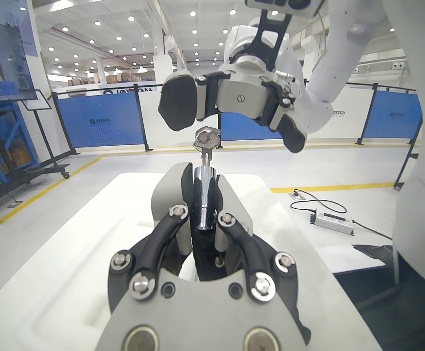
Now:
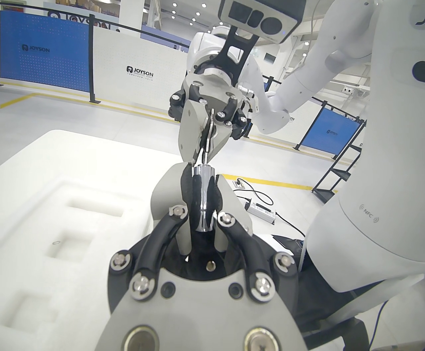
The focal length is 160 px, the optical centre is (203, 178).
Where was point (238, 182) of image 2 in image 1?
[296, 194]
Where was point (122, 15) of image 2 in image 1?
[157, 77]
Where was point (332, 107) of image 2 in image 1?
[388, 88]
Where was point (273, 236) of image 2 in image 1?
[354, 246]
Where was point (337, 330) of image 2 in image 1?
out of view
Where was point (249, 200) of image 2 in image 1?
[314, 212]
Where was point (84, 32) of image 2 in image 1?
[132, 98]
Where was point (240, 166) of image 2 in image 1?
[296, 177]
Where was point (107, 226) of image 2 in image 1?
hidden
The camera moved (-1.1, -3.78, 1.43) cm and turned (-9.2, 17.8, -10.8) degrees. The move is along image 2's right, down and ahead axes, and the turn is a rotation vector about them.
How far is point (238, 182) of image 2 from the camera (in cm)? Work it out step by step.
Match in image 1: (296, 194)
Lens distortion: small
With the camera's turn undone = (296, 194) rotated by (9.2, -17.8, 10.8) degrees = (236, 179)
Disparity in y = 179 - 182 = -3 px, too small to triangulate
Depth by eye ≈ 176.3 cm
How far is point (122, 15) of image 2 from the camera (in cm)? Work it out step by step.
Match in image 1: (157, 77)
Lens distortion: too large to triangulate
Depth by eye ≈ 301.0 cm
